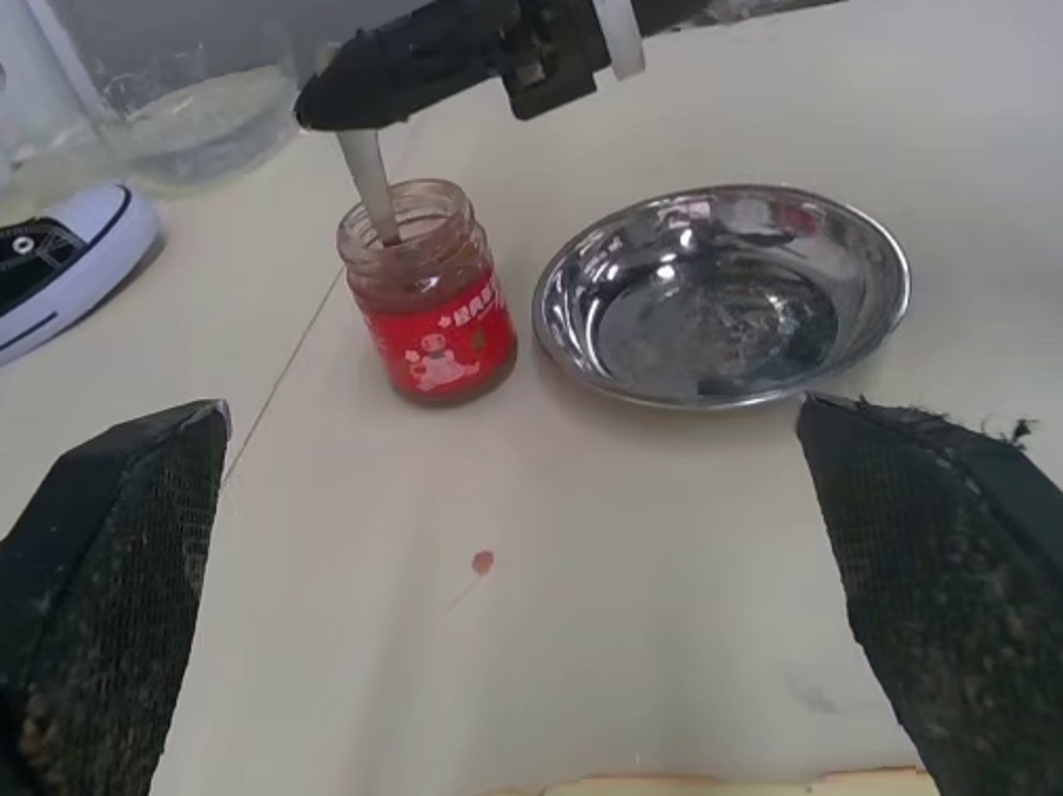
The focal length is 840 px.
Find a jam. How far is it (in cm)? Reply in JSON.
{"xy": [431, 295], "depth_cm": 31.2}
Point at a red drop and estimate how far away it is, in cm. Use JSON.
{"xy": [484, 563], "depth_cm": 28.4}
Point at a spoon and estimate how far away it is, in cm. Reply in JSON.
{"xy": [370, 179], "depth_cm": 29.8}
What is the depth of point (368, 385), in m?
0.38
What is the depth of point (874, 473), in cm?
8.3
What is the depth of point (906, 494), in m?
0.08
